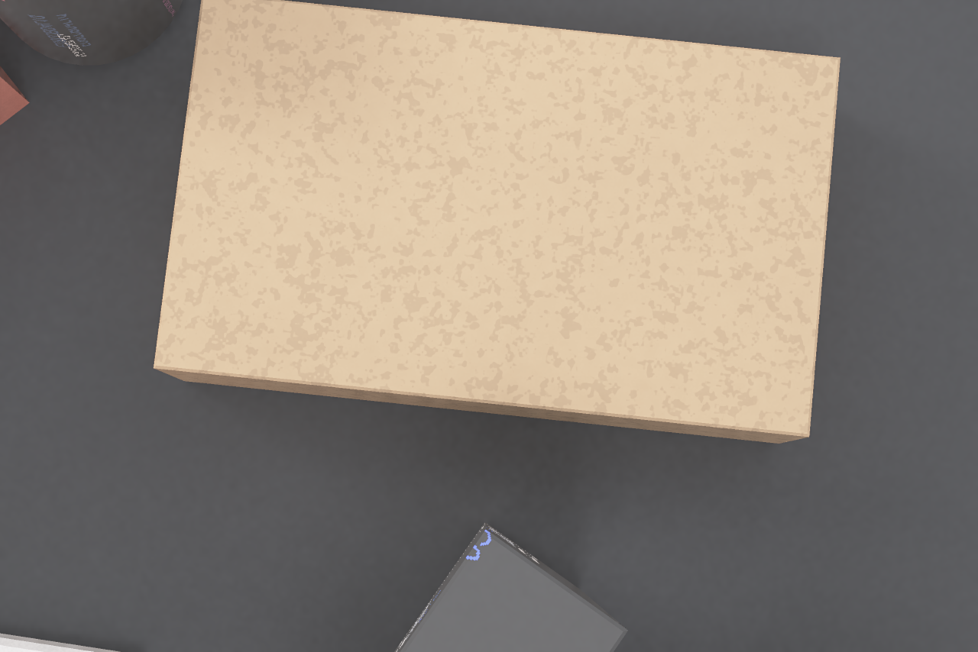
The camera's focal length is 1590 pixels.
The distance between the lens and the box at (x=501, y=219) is 46.0cm.
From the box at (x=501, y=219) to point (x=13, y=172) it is 16.5cm.
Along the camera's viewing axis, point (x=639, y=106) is 46.4cm out.
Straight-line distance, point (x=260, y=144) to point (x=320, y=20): 4.1cm.
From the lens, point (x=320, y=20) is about 46.7cm away.
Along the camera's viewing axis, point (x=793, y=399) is 45.5cm out.
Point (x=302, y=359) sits 45.6cm from the camera.
